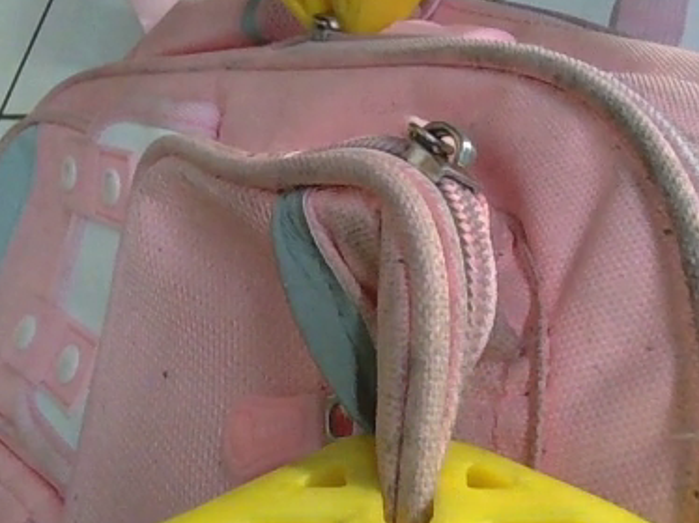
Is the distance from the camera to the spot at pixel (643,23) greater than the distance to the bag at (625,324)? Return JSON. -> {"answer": true}
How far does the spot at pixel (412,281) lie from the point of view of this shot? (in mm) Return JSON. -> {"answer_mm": 92}
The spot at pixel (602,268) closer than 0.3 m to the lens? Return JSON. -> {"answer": true}
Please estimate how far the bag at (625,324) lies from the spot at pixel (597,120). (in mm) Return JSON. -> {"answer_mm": 37}
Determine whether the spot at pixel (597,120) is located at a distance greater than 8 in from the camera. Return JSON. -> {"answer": false}
